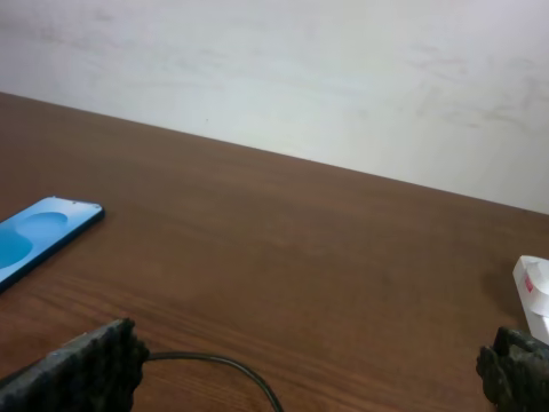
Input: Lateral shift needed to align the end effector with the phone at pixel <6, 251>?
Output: 28.6 cm left
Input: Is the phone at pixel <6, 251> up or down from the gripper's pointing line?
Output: down
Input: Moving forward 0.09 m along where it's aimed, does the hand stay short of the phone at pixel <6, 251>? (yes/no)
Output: yes
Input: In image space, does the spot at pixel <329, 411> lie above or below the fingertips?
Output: below
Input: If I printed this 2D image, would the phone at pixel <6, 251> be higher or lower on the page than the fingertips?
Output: higher
